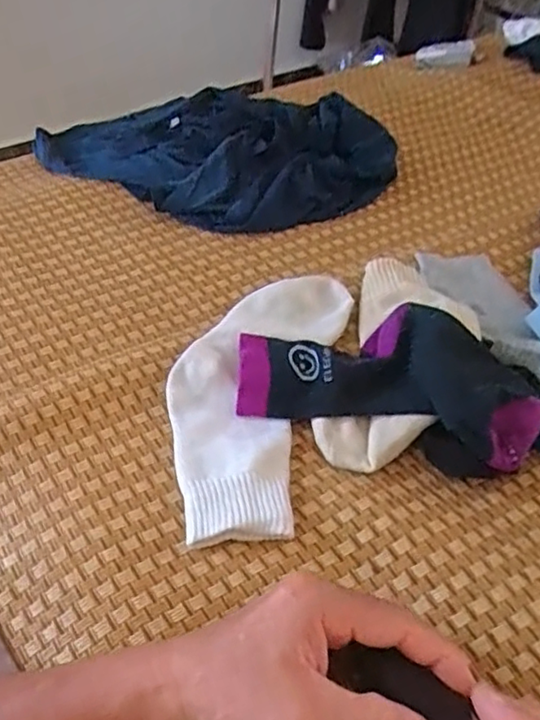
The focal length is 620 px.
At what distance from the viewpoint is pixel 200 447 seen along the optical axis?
0.445m

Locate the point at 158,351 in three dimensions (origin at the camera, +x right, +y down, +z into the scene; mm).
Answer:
(-93, -6, 515)

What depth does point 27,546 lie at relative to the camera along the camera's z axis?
389mm

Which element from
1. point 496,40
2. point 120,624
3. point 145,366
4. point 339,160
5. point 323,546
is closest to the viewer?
point 120,624

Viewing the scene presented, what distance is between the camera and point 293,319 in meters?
0.544

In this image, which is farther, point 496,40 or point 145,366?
point 496,40

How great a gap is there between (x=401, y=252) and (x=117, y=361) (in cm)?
29.8

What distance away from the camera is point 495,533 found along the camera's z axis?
413mm

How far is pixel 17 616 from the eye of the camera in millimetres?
365

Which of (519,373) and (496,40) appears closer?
(519,373)

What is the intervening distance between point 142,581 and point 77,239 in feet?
1.220

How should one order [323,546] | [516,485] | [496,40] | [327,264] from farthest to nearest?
[496,40] → [327,264] → [516,485] → [323,546]

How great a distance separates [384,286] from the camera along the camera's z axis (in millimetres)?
552

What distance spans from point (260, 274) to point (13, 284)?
22.9cm

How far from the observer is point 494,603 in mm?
375

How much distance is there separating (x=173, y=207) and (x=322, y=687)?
50.3 centimetres

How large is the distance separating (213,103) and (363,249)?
241 millimetres

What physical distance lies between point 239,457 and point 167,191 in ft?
1.127

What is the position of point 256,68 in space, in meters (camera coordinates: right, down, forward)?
(-0.043, -0.753, 1.737)

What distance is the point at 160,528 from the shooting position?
40.3cm

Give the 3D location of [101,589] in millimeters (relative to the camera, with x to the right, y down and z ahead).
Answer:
(-106, 144, 368)

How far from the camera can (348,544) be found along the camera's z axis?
405 millimetres
